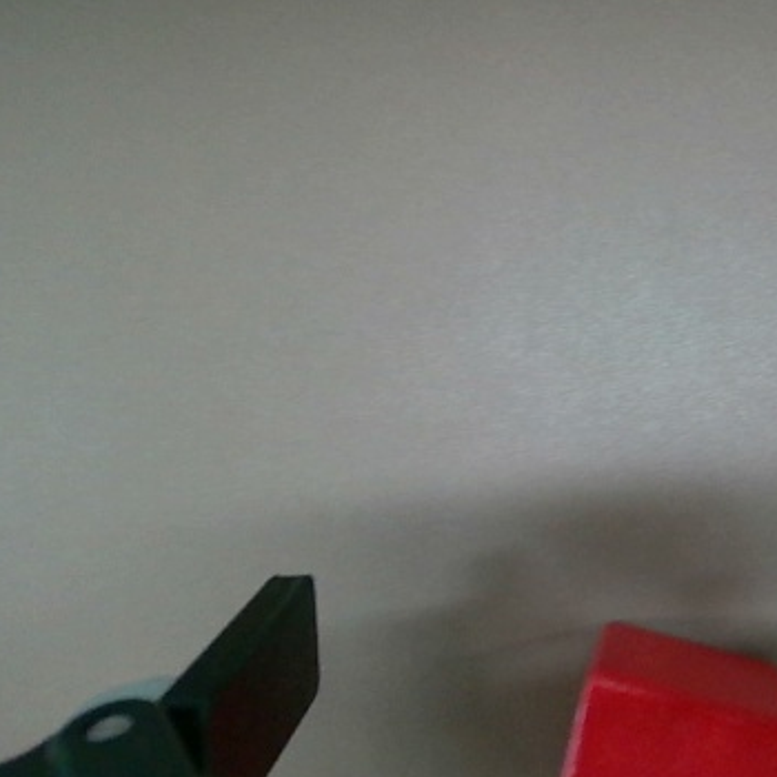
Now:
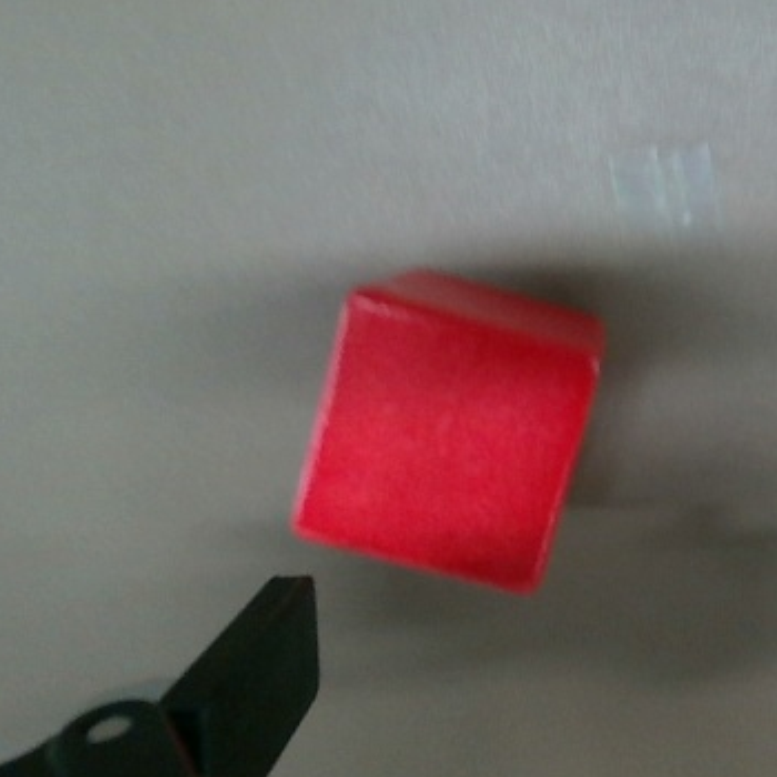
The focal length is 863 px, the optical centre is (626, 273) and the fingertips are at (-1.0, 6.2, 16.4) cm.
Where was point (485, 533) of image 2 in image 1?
out of view
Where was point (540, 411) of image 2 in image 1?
out of view
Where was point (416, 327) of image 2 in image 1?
[646, 706]
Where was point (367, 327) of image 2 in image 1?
[604, 707]
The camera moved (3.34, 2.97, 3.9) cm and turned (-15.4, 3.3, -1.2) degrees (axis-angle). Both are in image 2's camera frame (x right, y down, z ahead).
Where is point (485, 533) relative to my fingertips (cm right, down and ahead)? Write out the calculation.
Match in image 1: out of view, so can't triangulate
Depth ≈ 16.4 cm
Right of the camera = (x - centre x) × depth / focal length = (485 - 626) × 16.4 / 863 = -2.7 cm
Down from the camera = (y - centre y) × depth / focal length = (533 - 273) × 16.4 / 863 = 4.9 cm
Offset = (right, down, depth) - fingertips = (-2.7, 4.9, 16.4) - (-1.0, 6.2, 16.4) = (-1.7, -1.3, 0.0) cm
Between the fingers? maybe
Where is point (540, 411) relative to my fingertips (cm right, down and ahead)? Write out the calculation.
Match in image 1: out of view, so can't triangulate
Depth ≈ 16.2 cm
Right of the camera = (x - centre x) × depth / focal length = (540 - 626) × 16.2 / 863 = -1.6 cm
Down from the camera = (y - centre y) × depth / focal length = (411 - 273) × 16.2 / 863 = 2.6 cm
Offset = (right, down, depth) - fingertips = (-1.6, 2.6, 16.2) - (-1.0, 6.2, 16.4) = (-0.6, -3.6, -0.2) cm
Between the fingers? no
